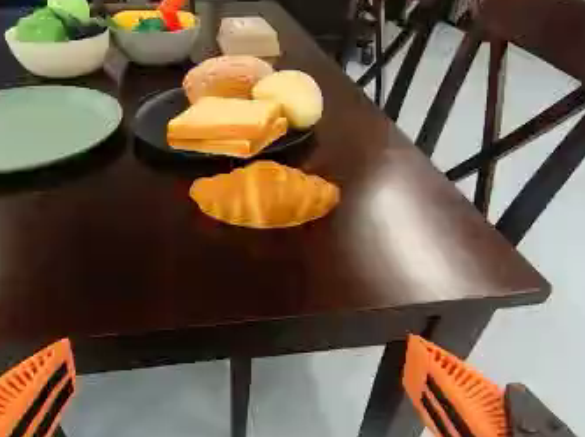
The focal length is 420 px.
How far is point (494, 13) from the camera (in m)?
0.699
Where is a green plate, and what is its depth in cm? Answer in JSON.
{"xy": [21, 128], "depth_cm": 53.7}
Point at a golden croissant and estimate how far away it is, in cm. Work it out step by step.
Location: (262, 195)
Endpoints: (190, 194), (339, 194)
Span in the image = 339 − 190 = 149 px
True span ≈ 14.5 cm
Distance from the camera = focal length × true span ÷ span in the image = 420 × 14.5 ÷ 149 = 40.9 cm
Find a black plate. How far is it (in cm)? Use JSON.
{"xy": [162, 107], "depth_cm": 59.9}
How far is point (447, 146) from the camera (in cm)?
215.6
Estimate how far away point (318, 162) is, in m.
0.497
